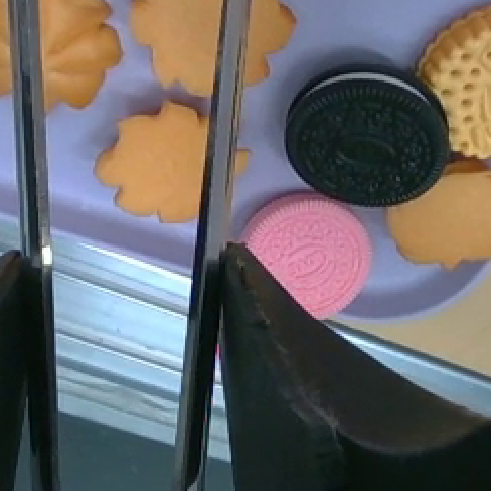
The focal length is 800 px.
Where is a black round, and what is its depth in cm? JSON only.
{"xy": [367, 137], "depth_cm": 22.6}
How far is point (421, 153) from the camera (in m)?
0.23
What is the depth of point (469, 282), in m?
0.27
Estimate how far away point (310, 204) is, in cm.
25.3
